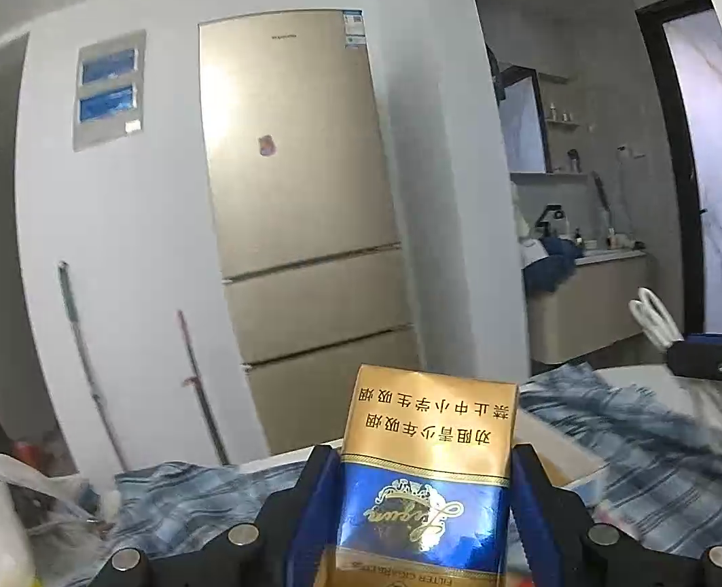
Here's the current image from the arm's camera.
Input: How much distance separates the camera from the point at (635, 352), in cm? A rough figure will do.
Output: 201 centimetres, roughly.
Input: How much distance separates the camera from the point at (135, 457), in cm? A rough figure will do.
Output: 151 centimetres, roughly.
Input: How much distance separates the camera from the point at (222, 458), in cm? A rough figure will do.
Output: 131 centimetres, roughly.
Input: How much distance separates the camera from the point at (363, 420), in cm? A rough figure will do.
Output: 12 centimetres, roughly.
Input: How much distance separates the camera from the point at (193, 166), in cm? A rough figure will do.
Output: 154 centimetres, roughly.
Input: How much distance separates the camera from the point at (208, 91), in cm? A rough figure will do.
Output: 107 centimetres, roughly.
